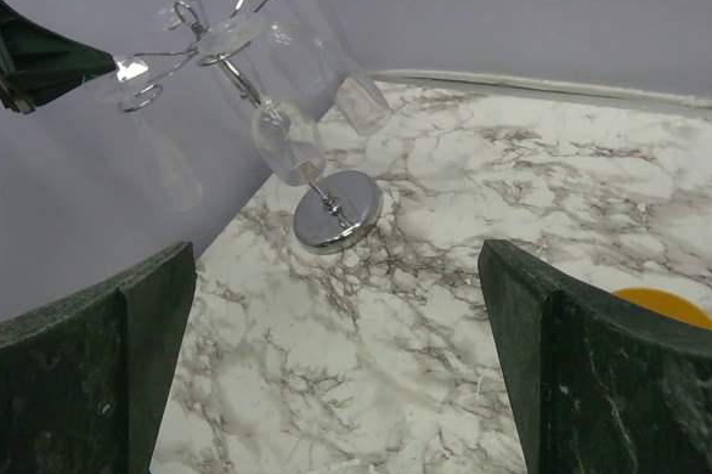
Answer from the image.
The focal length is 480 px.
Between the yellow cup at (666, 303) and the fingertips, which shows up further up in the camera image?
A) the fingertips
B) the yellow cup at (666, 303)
A) the fingertips
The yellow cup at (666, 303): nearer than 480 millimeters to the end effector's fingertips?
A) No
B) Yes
B) Yes
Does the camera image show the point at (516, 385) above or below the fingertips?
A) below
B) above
A) below
